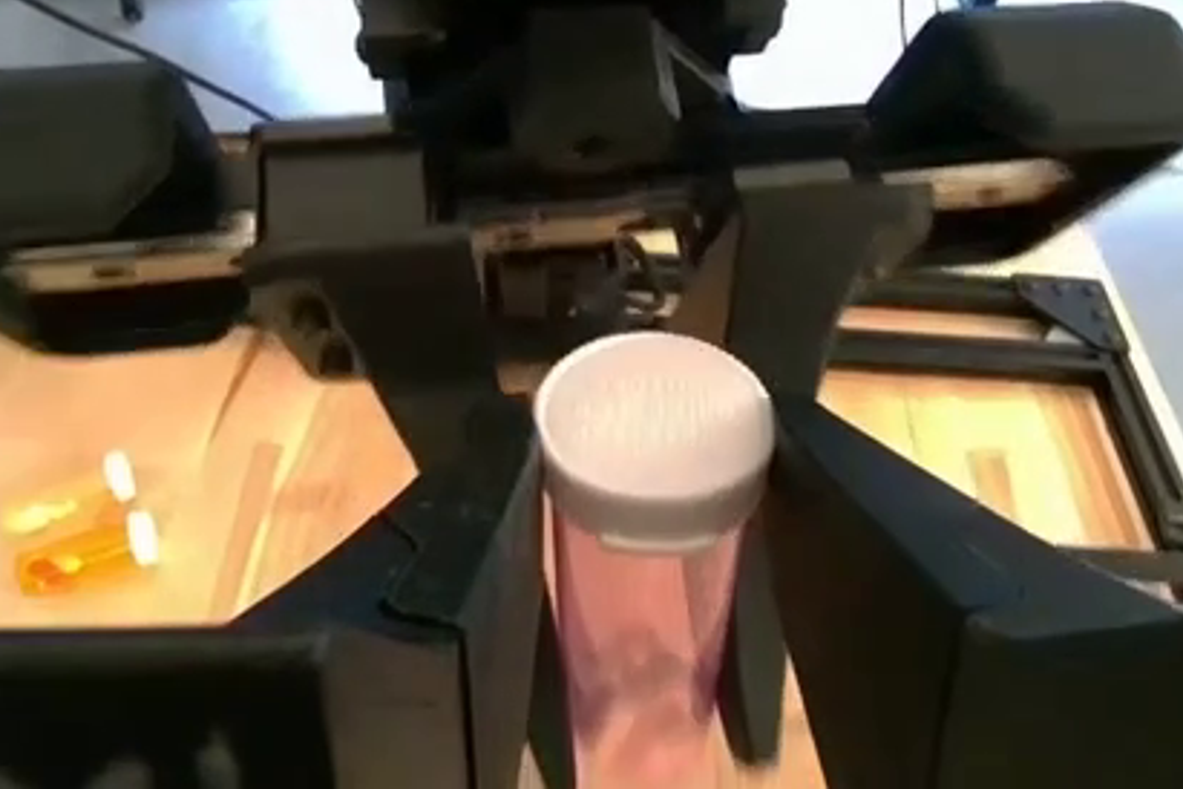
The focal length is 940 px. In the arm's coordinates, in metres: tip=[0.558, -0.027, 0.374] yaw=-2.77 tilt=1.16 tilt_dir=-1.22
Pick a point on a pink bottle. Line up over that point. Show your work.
Pink bottle: at (654, 416)
Where the gripper would land: (659, 429)
Gap right in the image ≈ -0.002 m
Gap up in the image ≈ -0.006 m
Image right, in the arm's axes = (cos(yaw), sin(yaw)) = (cos(-2.77), sin(-2.77)) = (-0.932, -0.363)
Image up, in the arm's axes = (-sin(yaw), cos(yaw)) = (0.363, -0.932)
Move = gap right × image right + gap up × image up = -0.002 × (-0.932, -0.363) + (-0.006) × (0.363, -0.932) = (0.000, 0.006) m
Goal = tip + move = (0.558, -0.027) + (0.000, 0.006) = (0.558, -0.021) m
Length of the move = √(0.000² + 0.006²) = 0.006 m
Lined up already (within 0.02 m)? 0.006 < 0.02, so yes
